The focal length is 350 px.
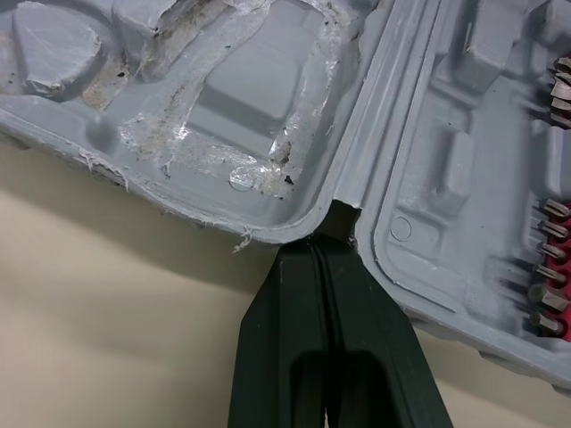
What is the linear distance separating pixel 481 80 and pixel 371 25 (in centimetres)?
5.5

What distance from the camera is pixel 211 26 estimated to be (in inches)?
4.47

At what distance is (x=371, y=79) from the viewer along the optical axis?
102mm

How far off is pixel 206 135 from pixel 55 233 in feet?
0.173

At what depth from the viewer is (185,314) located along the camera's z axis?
0.333 ft

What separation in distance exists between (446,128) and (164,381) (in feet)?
0.407

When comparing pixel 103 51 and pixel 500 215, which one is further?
pixel 500 215

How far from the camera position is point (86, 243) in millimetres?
102

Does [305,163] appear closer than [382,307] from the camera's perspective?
No

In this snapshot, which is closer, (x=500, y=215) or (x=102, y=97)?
(x=102, y=97)

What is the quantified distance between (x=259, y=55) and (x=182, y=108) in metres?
0.033

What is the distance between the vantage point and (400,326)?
6.2 cm

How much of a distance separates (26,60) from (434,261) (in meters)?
0.121

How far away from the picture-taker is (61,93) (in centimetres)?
8.8

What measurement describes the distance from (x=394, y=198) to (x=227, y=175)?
0.155ft

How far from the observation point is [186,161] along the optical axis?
0.331 ft

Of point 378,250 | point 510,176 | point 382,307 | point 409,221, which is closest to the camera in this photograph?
point 382,307

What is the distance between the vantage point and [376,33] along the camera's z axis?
4.35 inches

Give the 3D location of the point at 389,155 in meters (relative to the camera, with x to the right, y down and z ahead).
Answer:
(0.030, -0.016, 0.097)

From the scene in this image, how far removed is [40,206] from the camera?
10.4cm

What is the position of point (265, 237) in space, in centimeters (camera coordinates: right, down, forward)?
(-0.4, 0.6, 8.2)

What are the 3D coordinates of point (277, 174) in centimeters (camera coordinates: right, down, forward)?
(-0.2, -1.2, 10.4)

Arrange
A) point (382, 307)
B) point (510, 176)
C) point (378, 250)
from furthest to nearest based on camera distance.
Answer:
point (510, 176) → point (378, 250) → point (382, 307)
